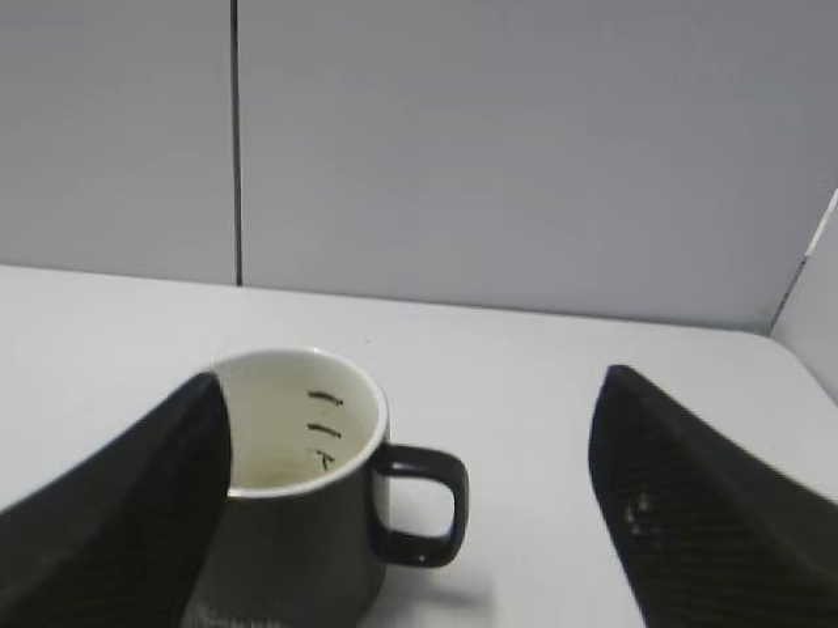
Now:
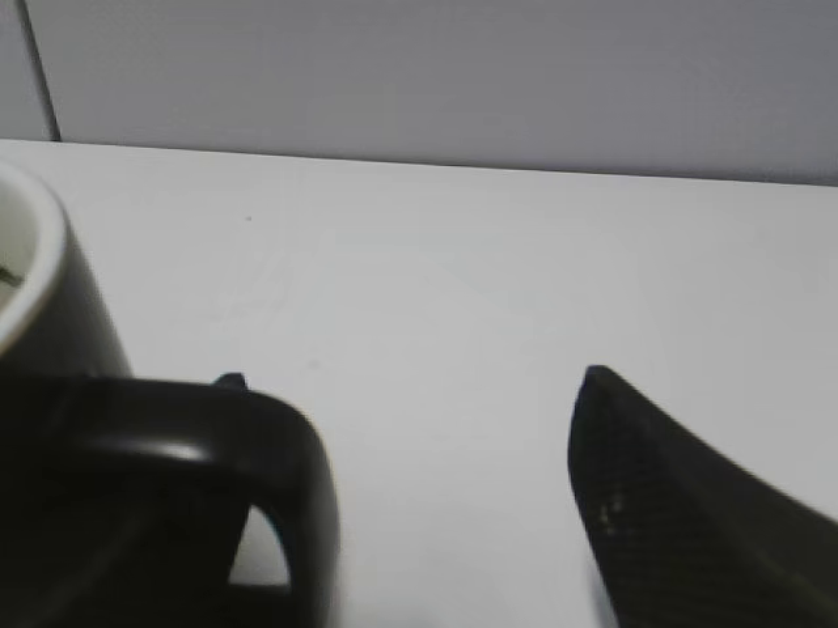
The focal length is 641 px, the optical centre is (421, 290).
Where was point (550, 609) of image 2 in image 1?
[538, 561]
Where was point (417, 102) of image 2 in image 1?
[462, 277]
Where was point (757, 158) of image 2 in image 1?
[680, 316]
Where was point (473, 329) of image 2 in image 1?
[500, 426]
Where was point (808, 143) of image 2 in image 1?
[712, 308]
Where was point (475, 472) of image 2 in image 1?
[503, 501]
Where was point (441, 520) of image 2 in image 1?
[487, 521]
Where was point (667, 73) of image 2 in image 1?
[618, 265]
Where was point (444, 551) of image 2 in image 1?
[489, 535]
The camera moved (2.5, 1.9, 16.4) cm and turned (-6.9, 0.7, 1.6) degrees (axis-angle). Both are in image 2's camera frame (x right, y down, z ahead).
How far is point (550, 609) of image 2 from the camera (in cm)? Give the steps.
Same point in image 1: (538, 561)
Lens distortion: small
Corrected for the turn = (538, 561) rotated by (6.9, -0.7, -1.6) degrees = (531, 470)
Disparity in y = 470 - 609 = -139 px
Pixels from centre = 470 - 290 = 180 px
Depth = (focal length × move down - pixels from centre × move ahead) / disparity = (641 × 1.9 - 180 × 16.4) / (-139) = (1217.9 - 2952) / (-139) = -1734.1 / (-139) = 12.5 cm
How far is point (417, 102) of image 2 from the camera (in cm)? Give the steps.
Same point in image 1: (462, 277)
Lens distortion: small
Corrected for the turn = (462, 277) rotated by (6.9, -0.7, -1.6) degrees = (453, 198)
Disparity in y = 198 - 102 = 96 px
Pixels from centre = 198 - 290 = -92 px
Depth = (focal length × move down - pixels from centre × move ahead) / disparity = (641 × 1.9 - (-92) × 16.4) / 96 = (1217.9 - (-1508.8)) / 96 = 2726.7 / 96 = 28.4 cm
